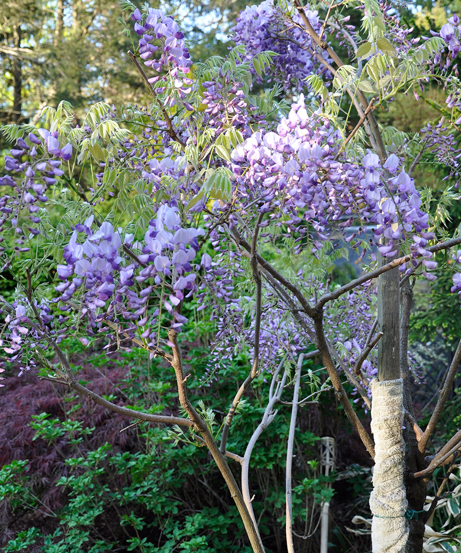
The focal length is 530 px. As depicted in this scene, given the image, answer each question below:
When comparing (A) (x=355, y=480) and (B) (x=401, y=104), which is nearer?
(A) (x=355, y=480)

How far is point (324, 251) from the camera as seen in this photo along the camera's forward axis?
6.74ft

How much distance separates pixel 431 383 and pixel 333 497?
1.67 meters

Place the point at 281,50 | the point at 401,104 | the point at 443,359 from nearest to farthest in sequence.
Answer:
the point at 281,50, the point at 443,359, the point at 401,104

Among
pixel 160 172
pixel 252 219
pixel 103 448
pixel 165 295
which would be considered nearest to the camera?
pixel 165 295

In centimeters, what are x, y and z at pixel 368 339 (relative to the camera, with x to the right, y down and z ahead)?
(49, 23, 189)

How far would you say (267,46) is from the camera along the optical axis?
82.1 inches

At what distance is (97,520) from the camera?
2780 millimetres

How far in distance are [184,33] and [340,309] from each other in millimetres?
1494

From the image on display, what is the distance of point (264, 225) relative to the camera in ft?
3.85

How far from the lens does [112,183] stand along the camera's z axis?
112 cm

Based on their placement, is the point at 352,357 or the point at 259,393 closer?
the point at 352,357

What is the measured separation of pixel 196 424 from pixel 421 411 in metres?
2.77

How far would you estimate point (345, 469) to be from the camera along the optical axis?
3.29 metres

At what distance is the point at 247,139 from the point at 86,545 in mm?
2341

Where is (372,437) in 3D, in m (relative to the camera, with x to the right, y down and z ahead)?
(0.94, 1.06, 3.49)

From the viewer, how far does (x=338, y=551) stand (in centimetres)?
283

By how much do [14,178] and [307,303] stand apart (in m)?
0.73

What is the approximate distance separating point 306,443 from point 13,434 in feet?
5.48

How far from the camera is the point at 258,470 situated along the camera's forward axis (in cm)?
284

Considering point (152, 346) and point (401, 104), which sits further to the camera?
point (401, 104)

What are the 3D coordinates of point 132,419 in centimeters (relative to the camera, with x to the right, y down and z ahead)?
(-54, 78, 288)

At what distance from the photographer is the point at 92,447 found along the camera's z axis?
295 cm
